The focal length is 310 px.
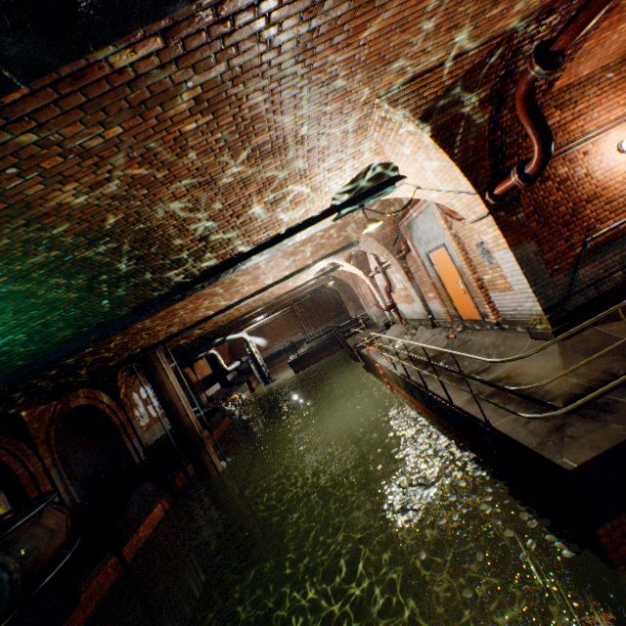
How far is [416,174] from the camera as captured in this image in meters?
5.75

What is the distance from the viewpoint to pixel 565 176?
588 cm

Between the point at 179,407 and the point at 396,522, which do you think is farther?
the point at 179,407

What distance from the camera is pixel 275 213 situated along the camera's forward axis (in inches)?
203

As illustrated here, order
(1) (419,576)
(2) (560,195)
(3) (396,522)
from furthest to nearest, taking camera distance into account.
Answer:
(3) (396,522) > (1) (419,576) > (2) (560,195)

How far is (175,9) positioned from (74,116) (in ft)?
3.28

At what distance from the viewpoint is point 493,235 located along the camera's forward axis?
5.78m

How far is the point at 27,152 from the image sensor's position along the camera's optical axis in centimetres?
198

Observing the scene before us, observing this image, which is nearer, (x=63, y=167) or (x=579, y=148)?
(x=63, y=167)

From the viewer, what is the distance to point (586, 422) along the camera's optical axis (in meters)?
4.00

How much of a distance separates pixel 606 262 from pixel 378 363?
7.10 m

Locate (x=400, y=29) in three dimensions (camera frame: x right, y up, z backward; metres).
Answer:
(0.78, 2.52, -2.79)

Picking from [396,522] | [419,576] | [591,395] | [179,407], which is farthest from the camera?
[179,407]

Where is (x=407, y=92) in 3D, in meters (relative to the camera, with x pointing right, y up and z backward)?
(1.16, 2.71, -3.85)

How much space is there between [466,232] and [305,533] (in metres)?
13.5

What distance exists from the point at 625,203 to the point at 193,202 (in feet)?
25.2

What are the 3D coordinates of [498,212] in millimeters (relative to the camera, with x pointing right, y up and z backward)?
(3292, 1780, -5559)

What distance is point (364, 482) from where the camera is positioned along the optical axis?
1454cm

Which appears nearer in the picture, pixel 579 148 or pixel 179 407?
pixel 579 148

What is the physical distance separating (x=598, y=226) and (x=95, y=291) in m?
8.82

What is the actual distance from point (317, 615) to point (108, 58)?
43.4 feet

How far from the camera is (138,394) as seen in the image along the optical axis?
1747 centimetres

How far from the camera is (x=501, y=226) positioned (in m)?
5.58
